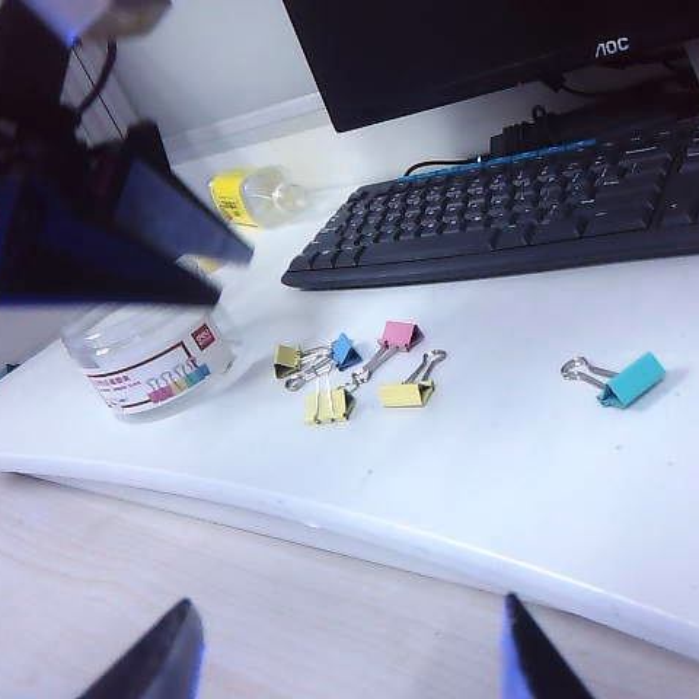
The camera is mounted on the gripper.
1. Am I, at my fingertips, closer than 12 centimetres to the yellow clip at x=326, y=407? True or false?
False
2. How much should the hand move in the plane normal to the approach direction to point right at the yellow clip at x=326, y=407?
4.5 centimetres left and 13.5 centimetres down
